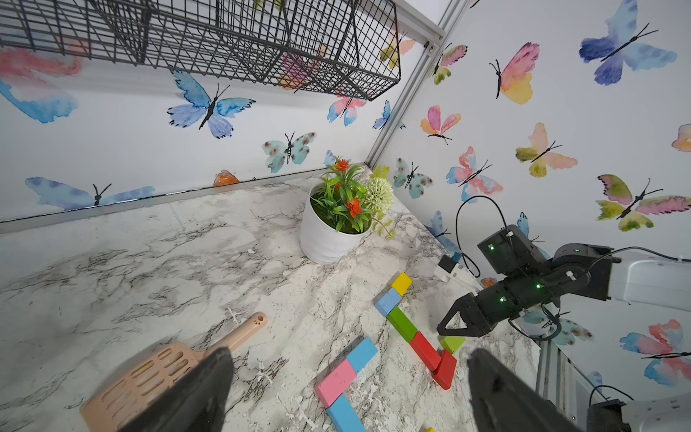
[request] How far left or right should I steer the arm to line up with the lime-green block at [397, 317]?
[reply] 94 mm to the right
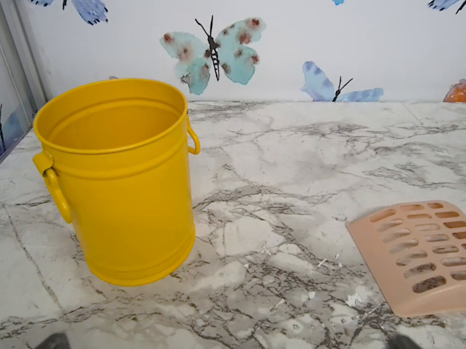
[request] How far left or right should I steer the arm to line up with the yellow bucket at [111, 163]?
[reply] 63 mm to the left
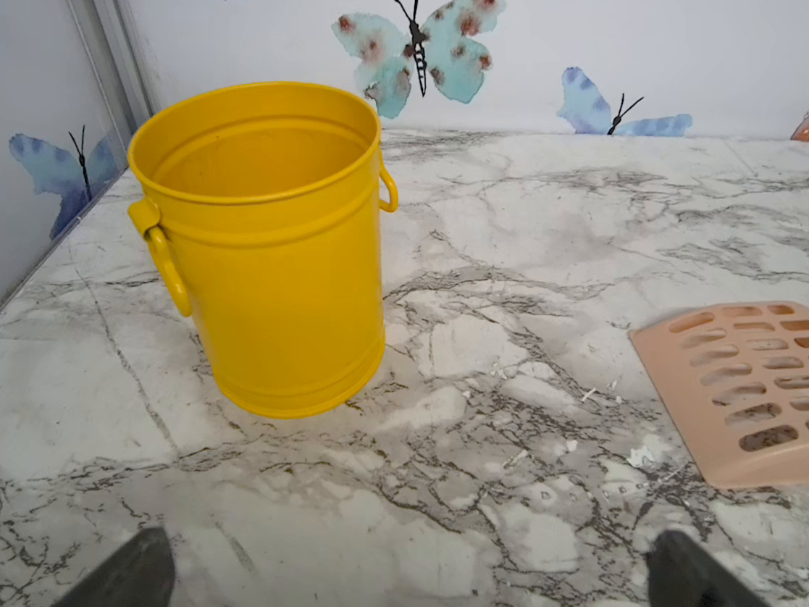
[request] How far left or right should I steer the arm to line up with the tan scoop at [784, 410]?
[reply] 165 mm to the right
